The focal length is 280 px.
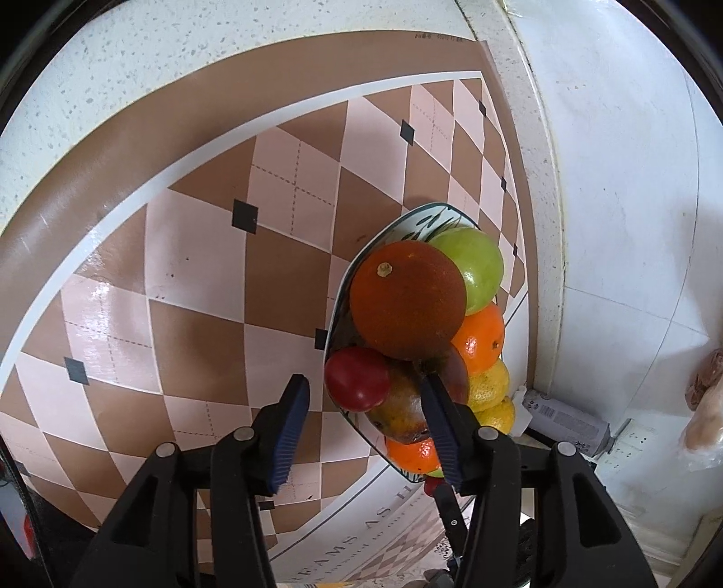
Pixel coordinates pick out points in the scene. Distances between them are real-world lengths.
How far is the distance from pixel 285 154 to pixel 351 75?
69mm

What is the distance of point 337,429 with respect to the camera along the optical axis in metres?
0.187

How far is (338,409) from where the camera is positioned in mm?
181

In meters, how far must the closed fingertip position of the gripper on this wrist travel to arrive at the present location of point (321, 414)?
0.064

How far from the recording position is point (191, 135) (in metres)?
0.088

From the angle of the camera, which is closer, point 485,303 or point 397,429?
point 397,429

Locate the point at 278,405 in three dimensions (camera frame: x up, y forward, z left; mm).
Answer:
(-36, 92, 31)

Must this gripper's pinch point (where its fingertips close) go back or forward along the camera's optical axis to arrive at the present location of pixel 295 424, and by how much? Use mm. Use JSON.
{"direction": "back", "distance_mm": 37}

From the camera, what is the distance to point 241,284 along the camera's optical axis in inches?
4.85

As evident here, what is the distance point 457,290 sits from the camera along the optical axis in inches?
4.31

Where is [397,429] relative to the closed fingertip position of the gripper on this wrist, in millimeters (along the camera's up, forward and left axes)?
(-29, 4, -18)

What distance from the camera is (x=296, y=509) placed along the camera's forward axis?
7.27 inches

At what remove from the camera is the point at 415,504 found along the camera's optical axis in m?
0.324

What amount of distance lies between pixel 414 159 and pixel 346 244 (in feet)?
0.256

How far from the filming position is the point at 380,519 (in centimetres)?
27.8

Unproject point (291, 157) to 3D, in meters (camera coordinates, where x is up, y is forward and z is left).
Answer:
(0.074, 0.120, 0.036)

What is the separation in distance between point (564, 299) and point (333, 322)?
38.8 cm

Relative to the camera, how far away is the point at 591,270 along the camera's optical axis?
276 millimetres

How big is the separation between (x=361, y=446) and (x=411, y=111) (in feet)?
0.840

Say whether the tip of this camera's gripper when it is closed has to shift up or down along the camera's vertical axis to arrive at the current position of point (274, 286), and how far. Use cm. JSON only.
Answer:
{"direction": "up", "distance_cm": 4.5}

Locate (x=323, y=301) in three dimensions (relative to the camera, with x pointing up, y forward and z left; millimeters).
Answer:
(3, 154, 22)

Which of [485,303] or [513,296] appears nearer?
[485,303]

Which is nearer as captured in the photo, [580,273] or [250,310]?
[250,310]

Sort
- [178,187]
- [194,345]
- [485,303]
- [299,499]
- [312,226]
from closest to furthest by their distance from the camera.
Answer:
1. [178,187]
2. [194,345]
3. [312,226]
4. [485,303]
5. [299,499]

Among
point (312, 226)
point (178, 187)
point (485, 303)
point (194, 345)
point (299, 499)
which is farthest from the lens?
point (299, 499)

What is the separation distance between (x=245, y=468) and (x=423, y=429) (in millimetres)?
99

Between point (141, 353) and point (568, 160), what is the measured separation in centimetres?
40.2
